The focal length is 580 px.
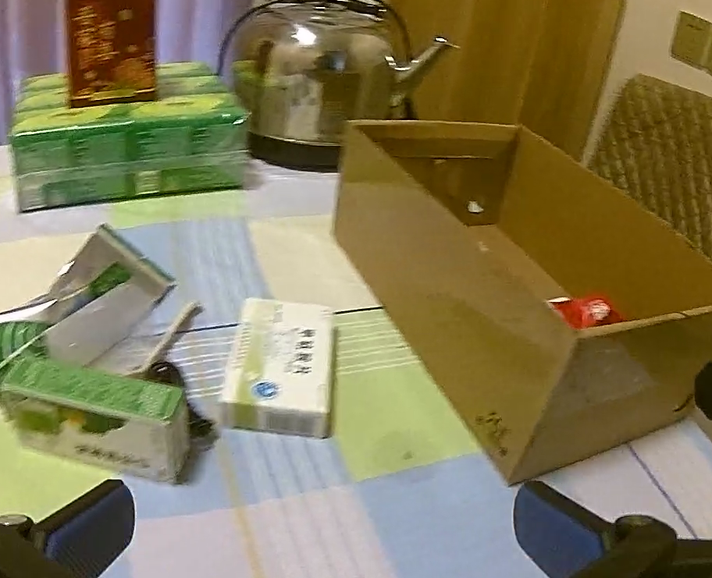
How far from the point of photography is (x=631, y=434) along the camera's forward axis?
403 mm

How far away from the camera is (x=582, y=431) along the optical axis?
1.183 ft

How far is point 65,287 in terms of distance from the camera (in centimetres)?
40.4

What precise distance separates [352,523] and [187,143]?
17.45 inches

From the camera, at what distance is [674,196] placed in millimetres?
867

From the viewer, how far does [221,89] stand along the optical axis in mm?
674

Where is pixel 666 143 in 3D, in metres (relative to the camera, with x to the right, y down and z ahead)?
(0.527, -0.256, 0.875)

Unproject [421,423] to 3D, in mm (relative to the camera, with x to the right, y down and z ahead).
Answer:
(47, 94, 405)

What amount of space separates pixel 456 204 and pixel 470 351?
28.4 cm

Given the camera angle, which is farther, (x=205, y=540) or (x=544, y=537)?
(x=205, y=540)

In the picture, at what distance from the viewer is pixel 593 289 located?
54.9cm

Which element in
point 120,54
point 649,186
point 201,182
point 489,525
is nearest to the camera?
point 489,525

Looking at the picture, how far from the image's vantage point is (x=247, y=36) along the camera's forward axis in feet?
2.273

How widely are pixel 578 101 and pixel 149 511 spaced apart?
106.6cm

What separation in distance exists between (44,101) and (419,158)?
1.432 feet

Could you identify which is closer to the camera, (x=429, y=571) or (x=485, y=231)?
(x=429, y=571)

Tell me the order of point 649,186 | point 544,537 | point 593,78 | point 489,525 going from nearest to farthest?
1. point 544,537
2. point 489,525
3. point 649,186
4. point 593,78

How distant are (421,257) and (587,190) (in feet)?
0.715

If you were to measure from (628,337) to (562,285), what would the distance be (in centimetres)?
28.2

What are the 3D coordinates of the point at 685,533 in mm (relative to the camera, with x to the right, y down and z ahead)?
(238, 167, 343)

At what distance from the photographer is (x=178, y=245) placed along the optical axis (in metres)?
0.550

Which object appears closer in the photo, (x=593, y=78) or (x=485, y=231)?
(x=485, y=231)

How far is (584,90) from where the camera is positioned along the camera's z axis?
1.046 meters
